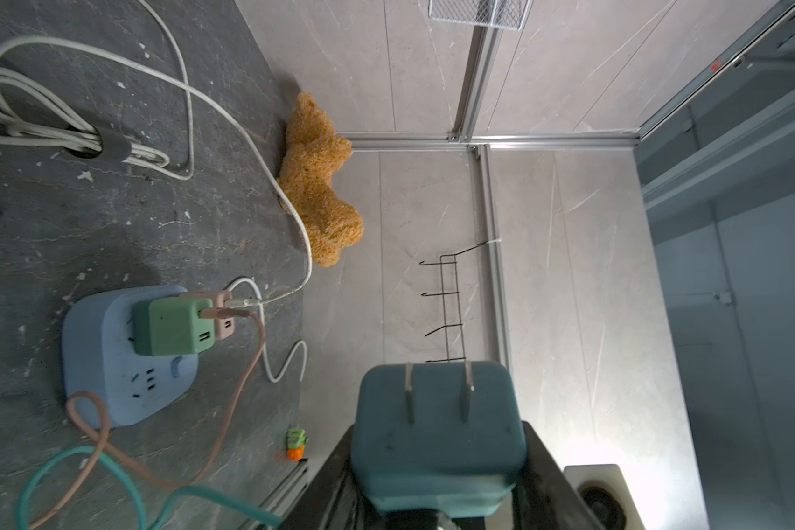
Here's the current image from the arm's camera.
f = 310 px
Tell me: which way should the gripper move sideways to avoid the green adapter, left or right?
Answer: Right.
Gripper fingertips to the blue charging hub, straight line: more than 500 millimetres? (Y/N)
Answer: N.
